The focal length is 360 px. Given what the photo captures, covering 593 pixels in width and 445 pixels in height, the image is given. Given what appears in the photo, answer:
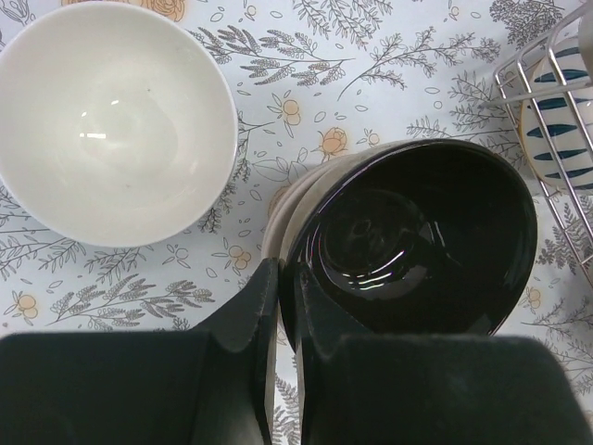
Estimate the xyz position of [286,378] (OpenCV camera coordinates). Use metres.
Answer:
(-0.002, 0.115, 0.273)

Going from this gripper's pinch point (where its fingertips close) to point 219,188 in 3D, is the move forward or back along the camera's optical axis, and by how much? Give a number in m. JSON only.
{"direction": "forward", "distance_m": 0.036}

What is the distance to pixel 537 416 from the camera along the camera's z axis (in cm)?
3.0

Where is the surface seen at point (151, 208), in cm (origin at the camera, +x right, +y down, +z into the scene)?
(-8.5, -1.1, 22.3)

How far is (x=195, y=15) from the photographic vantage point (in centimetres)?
23.4

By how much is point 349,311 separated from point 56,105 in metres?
0.190

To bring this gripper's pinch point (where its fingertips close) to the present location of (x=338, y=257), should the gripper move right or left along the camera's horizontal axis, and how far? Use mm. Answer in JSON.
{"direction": "right", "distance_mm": 27}

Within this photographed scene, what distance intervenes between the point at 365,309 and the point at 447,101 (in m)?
0.175

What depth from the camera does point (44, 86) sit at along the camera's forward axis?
18.3 cm

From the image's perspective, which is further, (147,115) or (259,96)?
(259,96)

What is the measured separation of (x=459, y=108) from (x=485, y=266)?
15.1cm

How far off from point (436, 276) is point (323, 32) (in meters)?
0.178

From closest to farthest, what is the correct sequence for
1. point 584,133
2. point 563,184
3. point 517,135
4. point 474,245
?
point 474,245
point 584,133
point 563,184
point 517,135

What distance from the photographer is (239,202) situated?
0.828ft

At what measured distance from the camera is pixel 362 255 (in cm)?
19.1

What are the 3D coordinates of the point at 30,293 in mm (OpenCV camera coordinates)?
(-172, 45, 239)

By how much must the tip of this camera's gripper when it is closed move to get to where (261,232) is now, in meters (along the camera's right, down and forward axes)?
(-0.018, -0.014, 0.108)

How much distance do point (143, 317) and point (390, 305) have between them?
169 millimetres

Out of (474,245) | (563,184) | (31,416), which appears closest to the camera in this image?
(31,416)

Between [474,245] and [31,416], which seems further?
[474,245]

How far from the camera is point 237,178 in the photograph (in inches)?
9.85

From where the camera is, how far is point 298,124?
25.2 cm

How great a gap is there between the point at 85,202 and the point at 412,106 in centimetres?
22.5

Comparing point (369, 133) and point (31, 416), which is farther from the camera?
point (369, 133)

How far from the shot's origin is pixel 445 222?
0.570 ft

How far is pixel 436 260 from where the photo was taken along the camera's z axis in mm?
181

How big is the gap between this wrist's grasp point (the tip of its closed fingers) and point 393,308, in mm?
69
